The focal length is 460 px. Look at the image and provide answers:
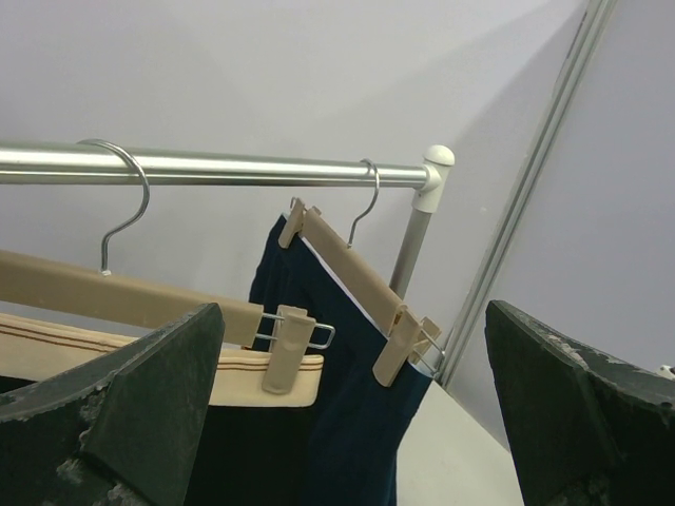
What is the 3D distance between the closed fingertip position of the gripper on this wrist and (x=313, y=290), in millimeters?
271

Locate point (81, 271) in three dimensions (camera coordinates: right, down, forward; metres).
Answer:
(-0.144, 0.010, 0.263)

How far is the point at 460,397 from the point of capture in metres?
1.108

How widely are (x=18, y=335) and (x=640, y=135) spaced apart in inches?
36.03

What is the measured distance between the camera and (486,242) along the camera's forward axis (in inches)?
39.47

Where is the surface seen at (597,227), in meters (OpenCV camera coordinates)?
(0.492, -0.049, 0.836)

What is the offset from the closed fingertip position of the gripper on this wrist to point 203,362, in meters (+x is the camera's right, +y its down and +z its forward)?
(-0.043, 0.012, -0.018)

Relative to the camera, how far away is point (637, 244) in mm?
779

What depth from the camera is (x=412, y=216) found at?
459 millimetres

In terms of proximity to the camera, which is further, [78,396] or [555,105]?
[555,105]

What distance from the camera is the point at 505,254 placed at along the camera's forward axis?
3.281 ft

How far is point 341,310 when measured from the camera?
393mm

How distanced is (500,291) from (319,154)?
56.2 centimetres

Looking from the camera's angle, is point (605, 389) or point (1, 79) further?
point (1, 79)

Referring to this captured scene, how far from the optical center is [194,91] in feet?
1.859

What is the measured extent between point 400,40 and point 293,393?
55.9cm

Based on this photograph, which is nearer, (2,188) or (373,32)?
(2,188)

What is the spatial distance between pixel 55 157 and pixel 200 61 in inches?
15.11

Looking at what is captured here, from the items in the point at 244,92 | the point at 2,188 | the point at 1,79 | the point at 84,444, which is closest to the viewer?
the point at 84,444

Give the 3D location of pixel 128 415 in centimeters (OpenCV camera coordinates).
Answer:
(-4.0, 3.1, 8.9)

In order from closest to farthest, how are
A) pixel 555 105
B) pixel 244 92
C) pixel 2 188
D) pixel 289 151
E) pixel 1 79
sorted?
pixel 1 79 → pixel 2 188 → pixel 244 92 → pixel 289 151 → pixel 555 105

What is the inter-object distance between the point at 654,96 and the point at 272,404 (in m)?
0.829

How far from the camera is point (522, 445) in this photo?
0.371ft

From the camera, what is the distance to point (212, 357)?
0.139 m

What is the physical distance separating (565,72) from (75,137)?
843 millimetres

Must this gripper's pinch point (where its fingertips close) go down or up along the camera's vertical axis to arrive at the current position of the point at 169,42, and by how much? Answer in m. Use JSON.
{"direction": "up", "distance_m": 0.261}

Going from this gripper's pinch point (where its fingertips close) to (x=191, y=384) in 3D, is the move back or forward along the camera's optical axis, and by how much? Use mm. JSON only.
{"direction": "back", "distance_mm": 28}
